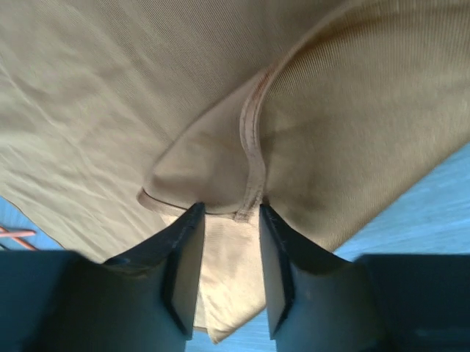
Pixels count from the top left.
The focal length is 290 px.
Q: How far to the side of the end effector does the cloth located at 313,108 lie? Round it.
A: Close to 3 centimeters right.
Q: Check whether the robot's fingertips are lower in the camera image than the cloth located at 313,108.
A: Yes.
